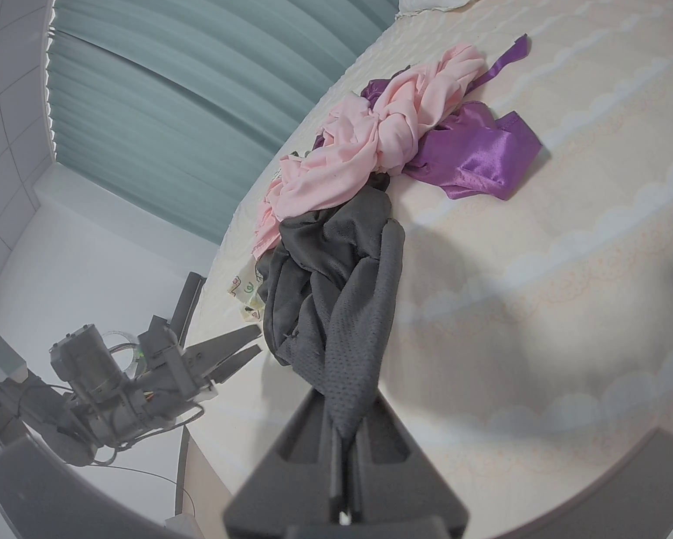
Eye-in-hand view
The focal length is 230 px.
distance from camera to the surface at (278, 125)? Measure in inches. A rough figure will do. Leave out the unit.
56

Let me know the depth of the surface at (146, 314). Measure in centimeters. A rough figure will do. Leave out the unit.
215

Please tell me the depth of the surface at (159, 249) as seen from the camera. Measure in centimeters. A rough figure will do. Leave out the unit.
225

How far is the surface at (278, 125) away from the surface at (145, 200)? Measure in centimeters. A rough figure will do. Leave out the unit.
195

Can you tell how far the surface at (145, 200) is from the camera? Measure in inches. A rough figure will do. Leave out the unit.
82

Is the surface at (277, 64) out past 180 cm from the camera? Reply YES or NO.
NO

